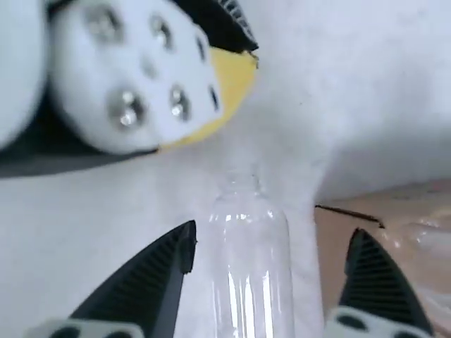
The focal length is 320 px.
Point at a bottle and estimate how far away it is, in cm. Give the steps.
Position in the image: (249, 270)
Opposite edges: (209, 257), (289, 252)
Span in pixels = √((289 - 209)² + (257 - 252)²) = 80 px
Physical span ≈ 4.7 cm
Distance from the camera = focal length · physical span / span in pixels = 320 · 4.7 / 80 = 18.8 cm
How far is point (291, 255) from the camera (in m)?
0.19
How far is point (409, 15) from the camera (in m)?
0.18
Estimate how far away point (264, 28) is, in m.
0.17
